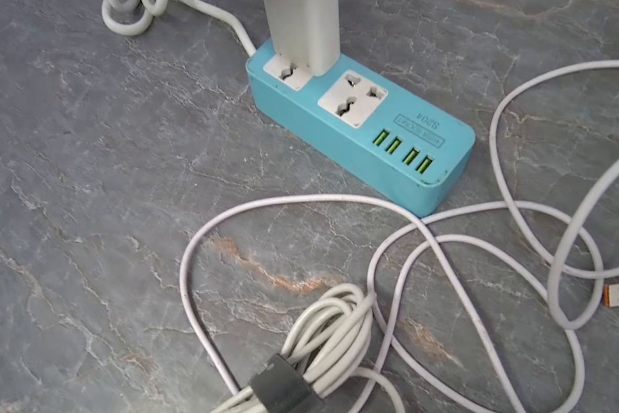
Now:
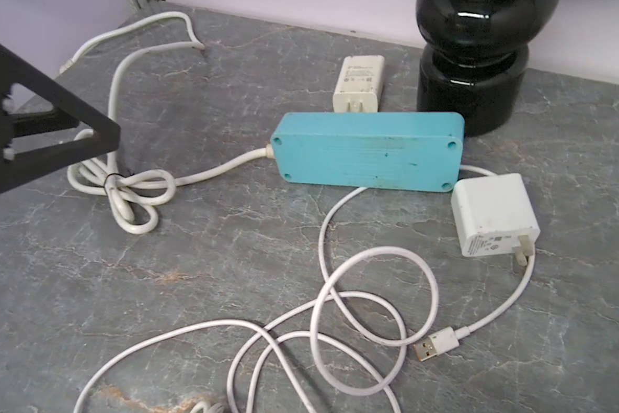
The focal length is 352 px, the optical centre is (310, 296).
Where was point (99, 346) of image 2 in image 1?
[212, 191]
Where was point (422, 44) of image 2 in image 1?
out of view
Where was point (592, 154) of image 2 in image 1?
out of view
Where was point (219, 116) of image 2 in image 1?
out of view
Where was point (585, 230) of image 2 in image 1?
out of view
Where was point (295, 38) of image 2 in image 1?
out of view
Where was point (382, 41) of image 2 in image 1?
out of view
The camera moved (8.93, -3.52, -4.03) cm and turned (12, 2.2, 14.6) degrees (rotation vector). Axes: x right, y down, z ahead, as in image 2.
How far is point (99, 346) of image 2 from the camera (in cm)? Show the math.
Same point in image 1: (212, 191)
Lens distortion: small, but non-square pixels can throw off triangulation
Depth ~ 29.4 cm
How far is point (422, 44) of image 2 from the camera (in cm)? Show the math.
Same point in image 1: out of view, so can't triangulate
Depth ~ 40.3 cm
